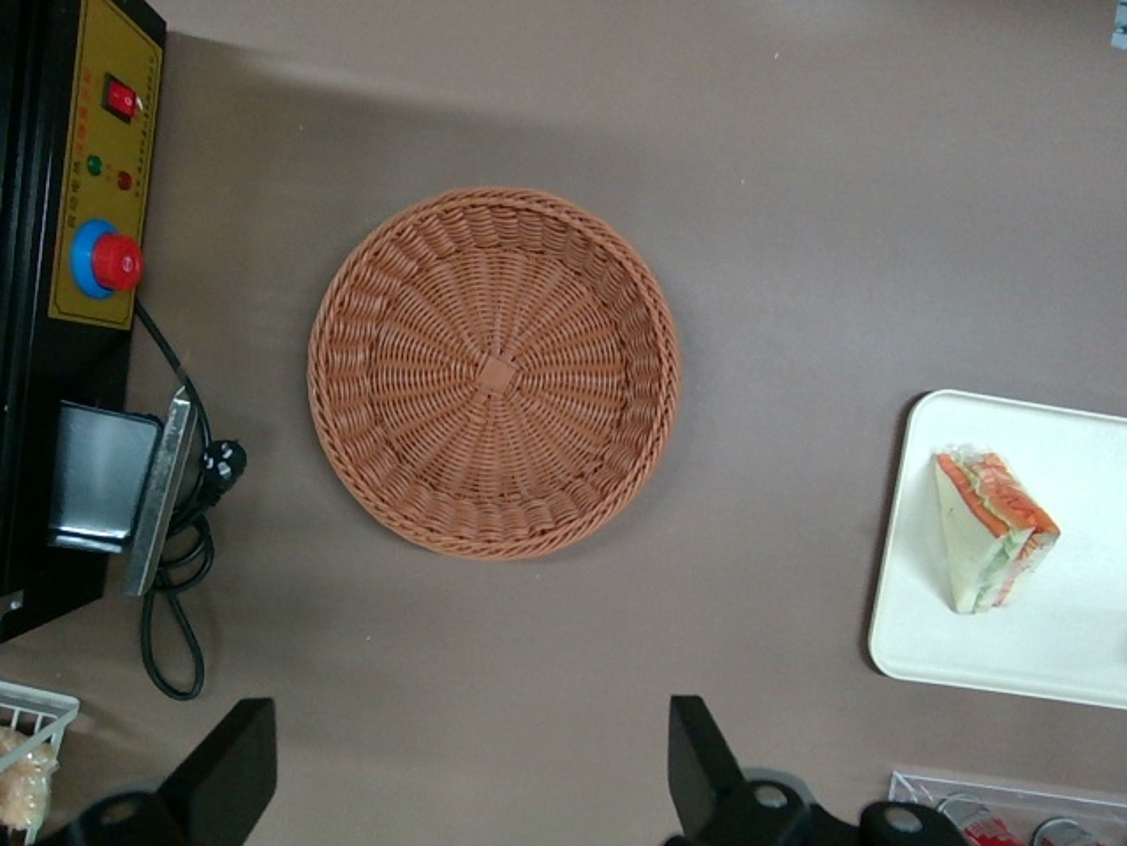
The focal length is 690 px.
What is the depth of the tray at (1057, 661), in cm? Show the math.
Physical size ~ 26.3 cm
Edges: (994, 691), (1032, 404)
Size in pixels = sqrt((1032 - 994)**2 + (691 - 404)**2) = 290 px
Depth = focal length * physical size / size in pixels = 690 * 26.3 / 290 = 62.6 cm
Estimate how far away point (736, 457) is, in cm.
60.0
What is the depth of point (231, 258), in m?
0.568
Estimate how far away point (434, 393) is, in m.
0.568
